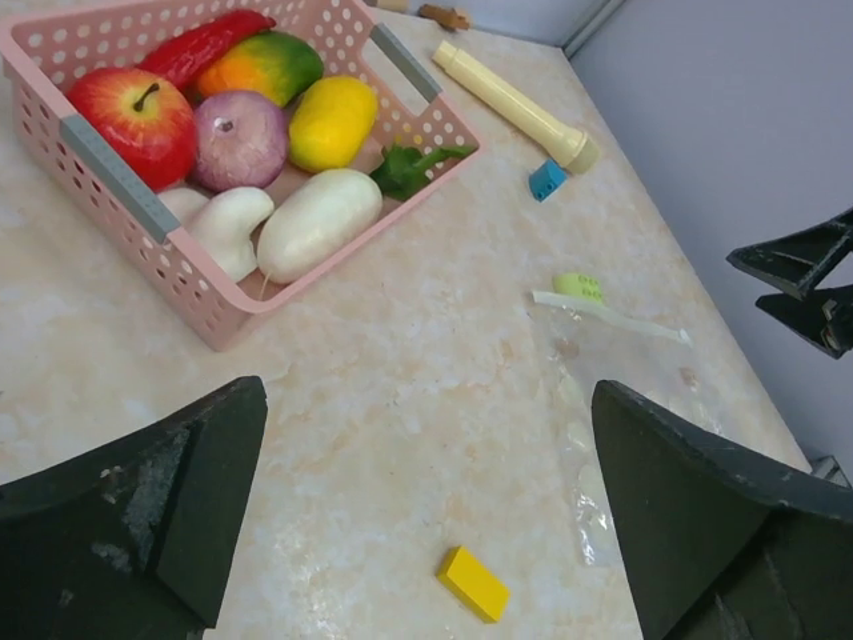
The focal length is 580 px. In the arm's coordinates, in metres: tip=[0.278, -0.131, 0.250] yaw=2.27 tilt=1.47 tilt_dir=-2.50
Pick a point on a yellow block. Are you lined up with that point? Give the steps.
Yellow block: pixel (467, 579)
Going straight down, the gripper lands at: (206, 556)
Error right in the image ~ 0.171 m
Error up in the image ~ 0.003 m
Image right, in the arm's axes = (cos(yaw), sin(yaw)) = (cos(2.27), sin(2.27)) = (-0.644, 0.765)
Image up, in the arm's axes = (-sin(yaw), cos(yaw)) = (-0.765, -0.644)
Move = error right * image right + error up * image up = 0.171 * (-0.644, 0.765) + 0.003 * (-0.765, -0.644) = (-0.112, 0.129) m
New position = tip + move = (0.278, -0.131) + (-0.112, 0.129) = (0.166, -0.002) m
Length of the move = sqrt((-0.112)**2 + 0.129**2) = 0.171 m
Lined up (within 0.02 m)? 0.171 >= 0.02, so no
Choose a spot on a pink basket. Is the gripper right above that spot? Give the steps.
Pink basket: pixel (71, 40)
Going straight down, the gripper lands at: (206, 556)
Error right in the image ~ -0.153 m
Error up in the image ~ 0.259 m
Image right, in the arm's axes = (cos(yaw), sin(yaw)) = (cos(2.27), sin(2.27)) = (-0.644, 0.765)
Image up, in the arm's axes = (-sin(yaw), cos(yaw)) = (-0.765, -0.644)
Move = error right * image right + error up * image up = -0.153 * (-0.644, 0.765) + 0.259 * (-0.765, -0.644) = (-0.100, -0.284) m
New position = tip + move = (0.278, -0.131) + (-0.100, -0.284) = (0.178, -0.415) m
Length of the move = sqrt((-0.100)**2 + (-0.284)**2) = 0.301 m
Lined up (within 0.02 m)? 0.301 >= 0.02, so no
